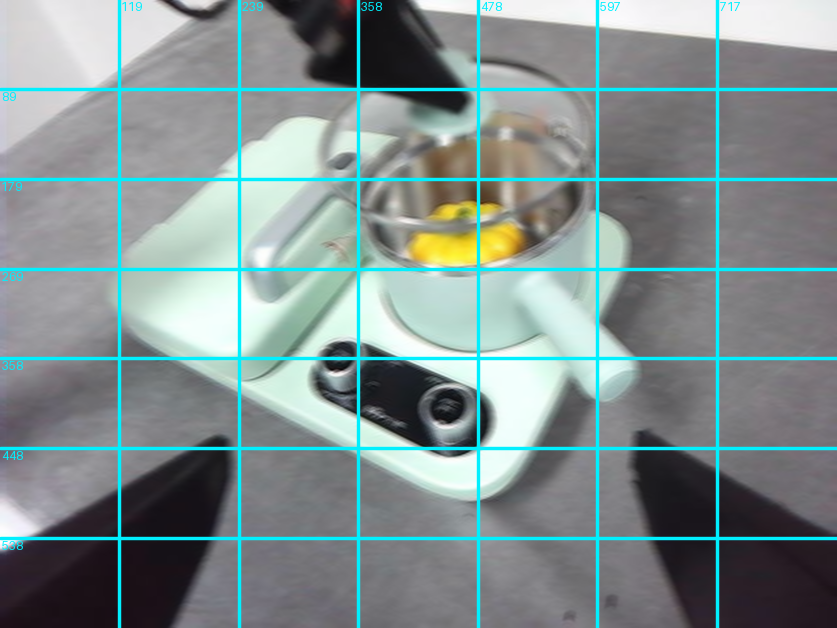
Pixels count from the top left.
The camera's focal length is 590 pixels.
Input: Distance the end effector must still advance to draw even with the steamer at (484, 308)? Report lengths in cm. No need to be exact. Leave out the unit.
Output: 24
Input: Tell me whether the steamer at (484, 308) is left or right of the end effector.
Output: right
